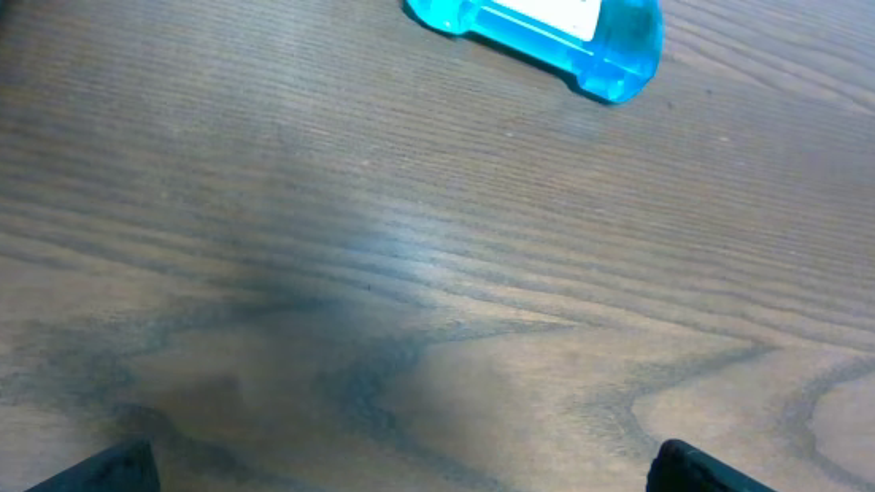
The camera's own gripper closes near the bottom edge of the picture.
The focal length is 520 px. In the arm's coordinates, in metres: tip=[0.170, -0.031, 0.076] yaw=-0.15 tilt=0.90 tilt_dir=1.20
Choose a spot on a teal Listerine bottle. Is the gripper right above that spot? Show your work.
Teal Listerine bottle: pixel (594, 37)
Where the gripper would land: (324, 488)
Gap right in the image ≈ 0.112 m
Gap up in the image ≈ 0.206 m
Image right, in the arm's axes = (cos(yaw), sin(yaw)) = (cos(-0.15), sin(-0.15)) = (0.989, -0.149)
Image up, in the arm's axes = (-sin(yaw), cos(yaw)) = (0.149, 0.989)
Move = gap right × image right + gap up × image up = 0.112 × (0.989, -0.149) + 0.206 × (0.149, 0.989) = (0.141, 0.187) m
Target = tip + move = (0.170, -0.031) + (0.141, 0.187) = (0.311, 0.156) m
Distance to move = √(0.141² + 0.187²) = 0.234 m
Lined up (within 0.02 m)? 0.234 ≥ 0.02, so no
